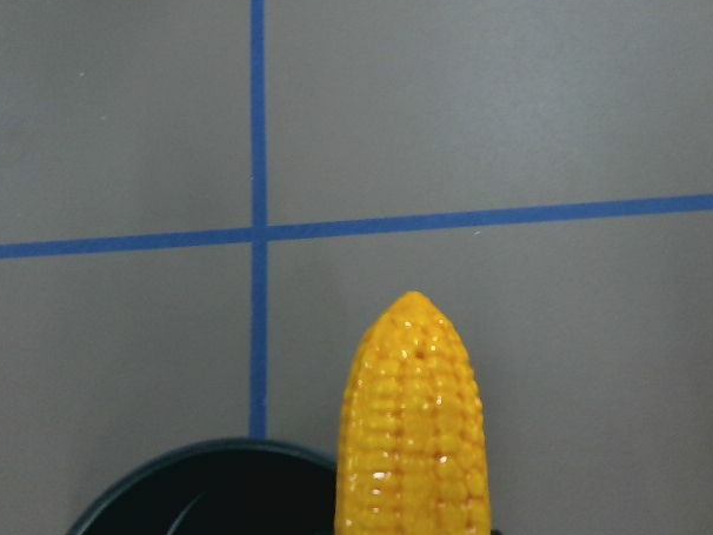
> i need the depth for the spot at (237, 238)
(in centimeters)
~34.3 centimeters
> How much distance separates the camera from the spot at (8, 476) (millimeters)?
~315 millimeters
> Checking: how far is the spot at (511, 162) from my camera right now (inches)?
~13.3 inches
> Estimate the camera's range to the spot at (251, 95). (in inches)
~14.6 inches
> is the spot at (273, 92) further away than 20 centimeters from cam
Yes
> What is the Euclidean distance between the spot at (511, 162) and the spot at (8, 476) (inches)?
~13.9 inches
